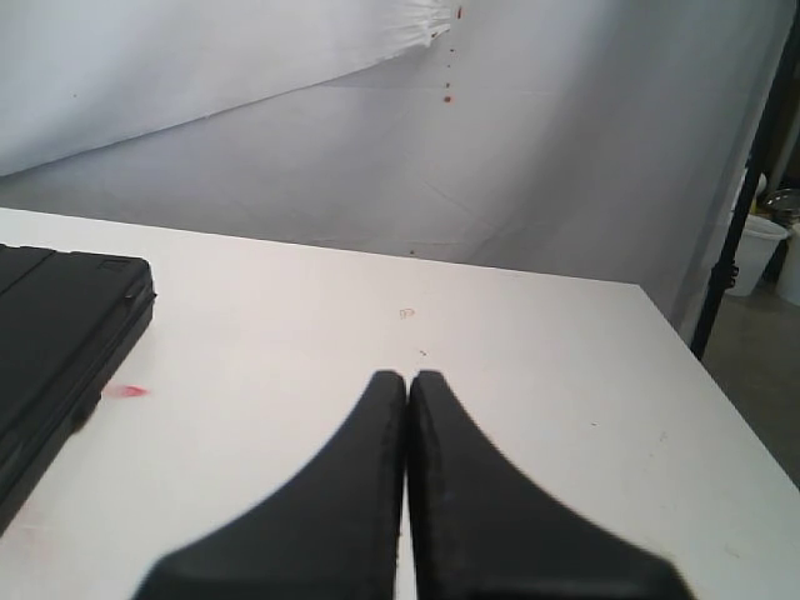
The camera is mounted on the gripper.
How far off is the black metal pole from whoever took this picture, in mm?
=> 989 mm
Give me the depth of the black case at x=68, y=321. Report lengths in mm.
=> 399 mm
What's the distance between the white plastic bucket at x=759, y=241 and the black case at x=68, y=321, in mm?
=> 2671 mm
